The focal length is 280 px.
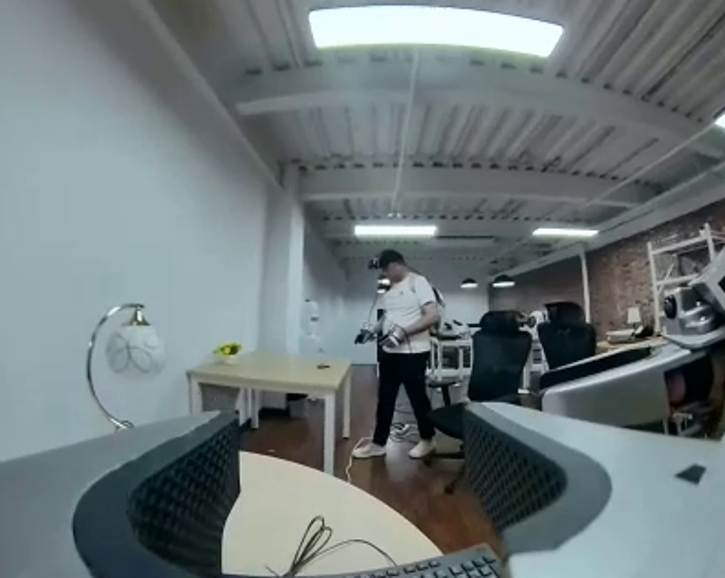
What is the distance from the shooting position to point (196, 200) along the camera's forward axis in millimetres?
1670

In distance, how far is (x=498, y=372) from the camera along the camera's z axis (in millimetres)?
1873

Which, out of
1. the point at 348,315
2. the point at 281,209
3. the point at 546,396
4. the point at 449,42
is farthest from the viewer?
the point at 348,315

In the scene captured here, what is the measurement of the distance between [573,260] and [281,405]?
21.587ft

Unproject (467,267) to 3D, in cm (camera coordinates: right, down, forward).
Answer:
(226.5, -44.2, 571.7)

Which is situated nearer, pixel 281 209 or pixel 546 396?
pixel 546 396

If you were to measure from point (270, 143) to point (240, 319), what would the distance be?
189.3 cm

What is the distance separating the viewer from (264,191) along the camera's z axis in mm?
2871

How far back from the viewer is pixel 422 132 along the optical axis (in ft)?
8.734

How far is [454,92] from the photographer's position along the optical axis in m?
1.675

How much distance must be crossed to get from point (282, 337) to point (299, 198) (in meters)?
1.738

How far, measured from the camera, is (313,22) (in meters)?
0.898

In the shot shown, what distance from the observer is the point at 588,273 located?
508.5cm

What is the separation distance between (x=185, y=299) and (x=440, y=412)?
193.9cm

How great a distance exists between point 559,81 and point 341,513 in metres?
3.001

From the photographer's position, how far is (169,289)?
57.90 inches

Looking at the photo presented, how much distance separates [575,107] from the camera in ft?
5.405

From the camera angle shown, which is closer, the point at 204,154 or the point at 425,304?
the point at 204,154

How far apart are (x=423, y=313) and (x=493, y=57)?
211.3 centimetres

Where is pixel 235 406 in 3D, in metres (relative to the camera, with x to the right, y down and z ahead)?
(-1.183, 1.116, 2.360)

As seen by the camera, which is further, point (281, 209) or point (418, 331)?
point (281, 209)

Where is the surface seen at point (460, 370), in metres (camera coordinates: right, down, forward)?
(1.778, 1.497, 4.803)

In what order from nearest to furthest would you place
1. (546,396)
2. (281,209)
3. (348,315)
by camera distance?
1. (546,396)
2. (281,209)
3. (348,315)
